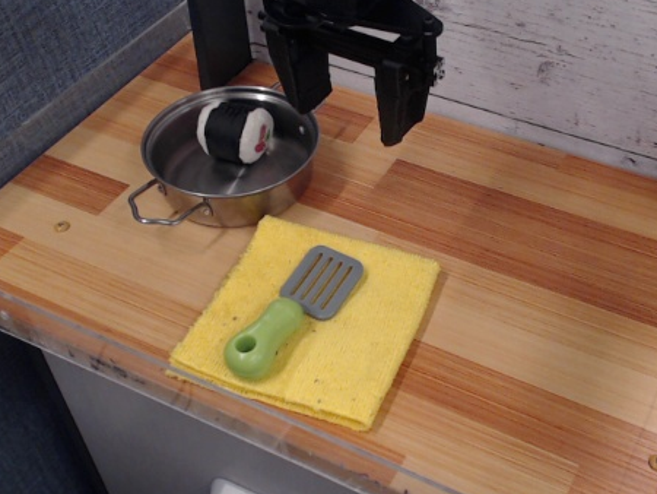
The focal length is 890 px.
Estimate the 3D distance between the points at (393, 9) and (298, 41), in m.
0.058
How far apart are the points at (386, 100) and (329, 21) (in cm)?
4.4
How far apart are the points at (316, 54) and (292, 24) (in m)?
0.025
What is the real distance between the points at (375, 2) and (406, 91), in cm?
4.2
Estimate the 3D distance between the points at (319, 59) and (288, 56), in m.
0.027
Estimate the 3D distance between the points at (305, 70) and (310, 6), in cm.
4.8
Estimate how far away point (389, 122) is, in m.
0.422
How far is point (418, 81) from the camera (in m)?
0.406
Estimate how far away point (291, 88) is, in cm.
44.5
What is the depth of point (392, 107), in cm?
41.3
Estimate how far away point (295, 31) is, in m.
0.426
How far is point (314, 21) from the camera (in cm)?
42.8
